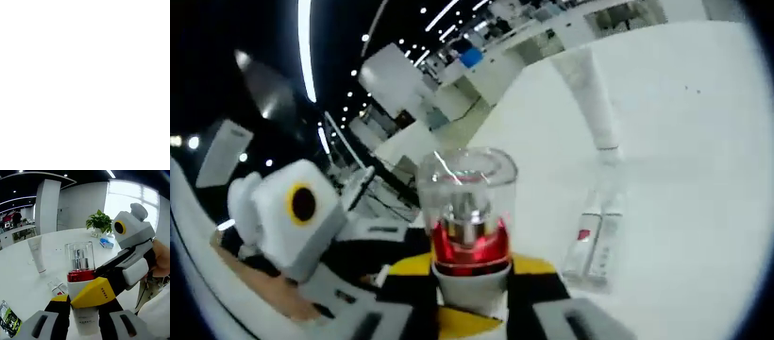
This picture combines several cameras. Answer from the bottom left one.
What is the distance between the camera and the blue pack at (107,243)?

About 0.672 m from the camera.

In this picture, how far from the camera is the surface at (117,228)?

The surface at (117,228) sits about 0.121 m away.

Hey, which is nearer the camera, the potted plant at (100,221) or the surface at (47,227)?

The potted plant at (100,221) sits closer.

